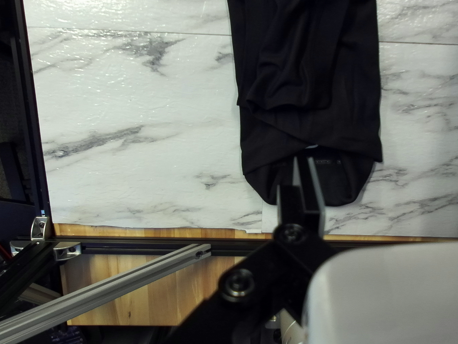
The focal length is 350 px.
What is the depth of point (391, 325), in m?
0.064
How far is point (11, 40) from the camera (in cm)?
44.9
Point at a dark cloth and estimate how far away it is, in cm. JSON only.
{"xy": [303, 23], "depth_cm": 41.4}
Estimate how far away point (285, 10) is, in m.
0.401
